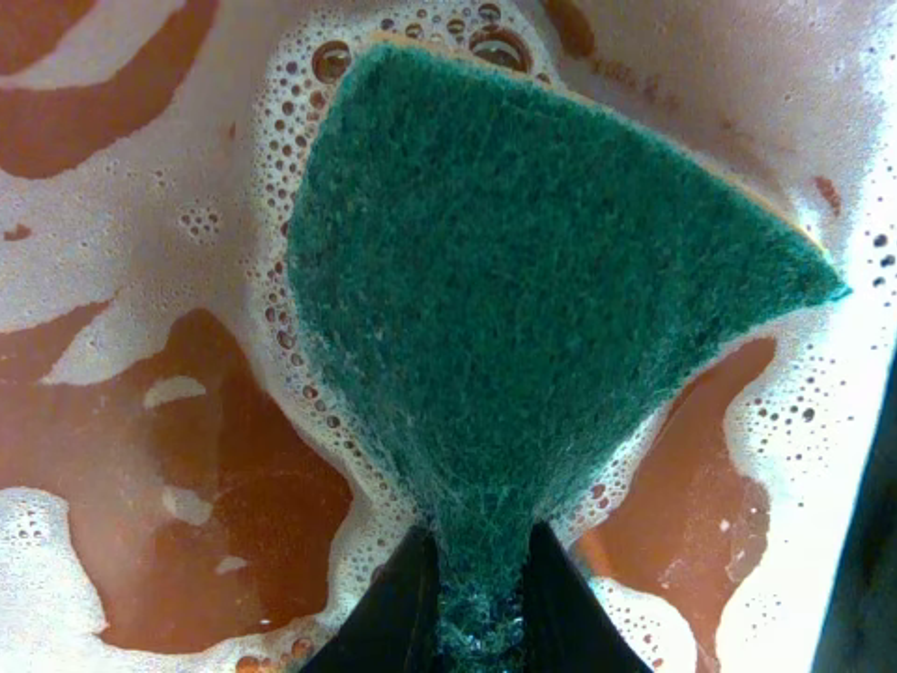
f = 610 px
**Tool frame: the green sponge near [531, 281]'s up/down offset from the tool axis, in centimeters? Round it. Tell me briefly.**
About 4 centimetres up.

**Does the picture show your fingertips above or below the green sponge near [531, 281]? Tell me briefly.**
The fingertips appear below the green sponge near [531, 281] in the picture.

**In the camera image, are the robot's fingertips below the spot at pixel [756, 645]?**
No.

